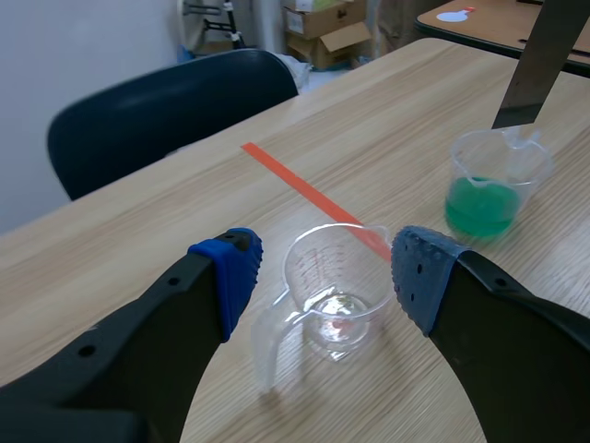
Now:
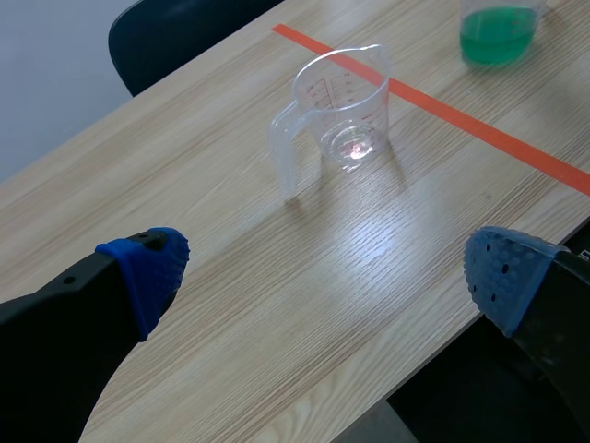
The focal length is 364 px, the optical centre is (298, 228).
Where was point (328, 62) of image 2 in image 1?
[322, 232]
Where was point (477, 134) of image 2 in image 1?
hidden
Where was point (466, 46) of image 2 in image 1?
[451, 213]
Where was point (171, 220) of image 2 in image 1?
hidden
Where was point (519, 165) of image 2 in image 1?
hidden
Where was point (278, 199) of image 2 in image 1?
[251, 390]
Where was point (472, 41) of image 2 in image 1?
[458, 212]
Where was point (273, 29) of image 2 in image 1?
[242, 148]
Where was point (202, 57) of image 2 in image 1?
[159, 166]
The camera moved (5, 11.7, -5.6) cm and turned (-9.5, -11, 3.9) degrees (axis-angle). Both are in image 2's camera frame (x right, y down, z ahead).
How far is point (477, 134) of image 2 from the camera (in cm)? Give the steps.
Same point in image 1: hidden, so can't triangulate
Estimated depth ≈ 36.0 cm
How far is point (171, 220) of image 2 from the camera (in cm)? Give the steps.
Same point in image 1: hidden, so can't triangulate
Estimated depth ≈ 41.6 cm
